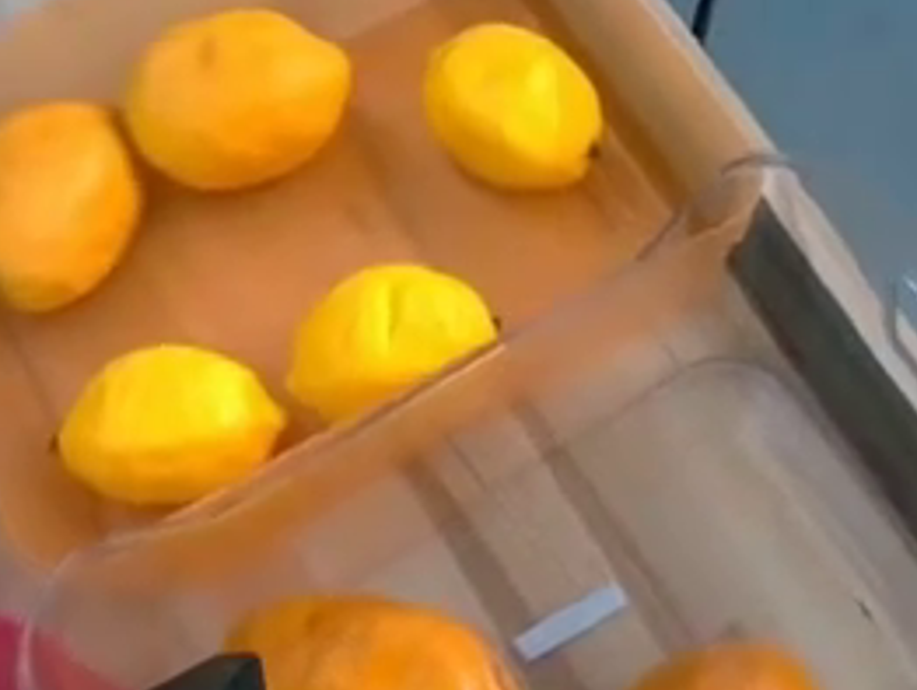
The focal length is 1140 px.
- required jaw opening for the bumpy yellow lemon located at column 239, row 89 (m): 0.073
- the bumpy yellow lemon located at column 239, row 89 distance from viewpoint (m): 0.386
